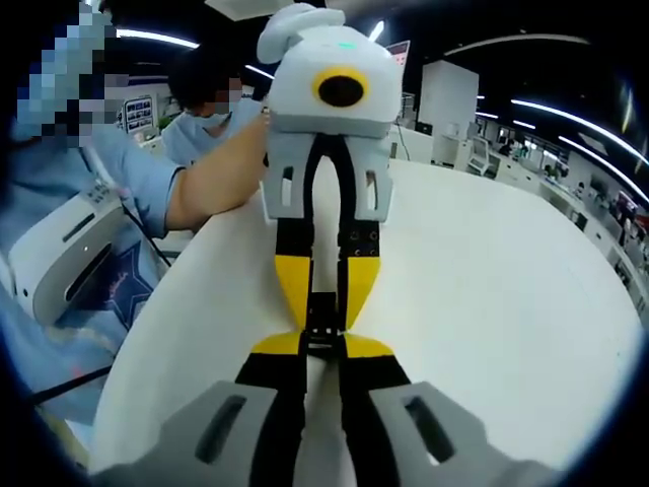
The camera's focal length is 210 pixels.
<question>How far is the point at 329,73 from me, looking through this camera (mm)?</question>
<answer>I'd say 69 millimeters.</answer>
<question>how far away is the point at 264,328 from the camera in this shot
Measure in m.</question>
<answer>Around 0.126 meters.</answer>
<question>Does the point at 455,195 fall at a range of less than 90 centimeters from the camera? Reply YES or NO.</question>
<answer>YES.</answer>
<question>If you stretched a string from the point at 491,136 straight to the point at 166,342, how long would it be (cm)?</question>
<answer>632.8 centimeters</answer>
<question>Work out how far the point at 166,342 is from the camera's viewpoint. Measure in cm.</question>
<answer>Roughly 10.4 centimeters from the viewpoint.</answer>
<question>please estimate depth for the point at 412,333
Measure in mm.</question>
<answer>Estimated at 125 millimeters.</answer>
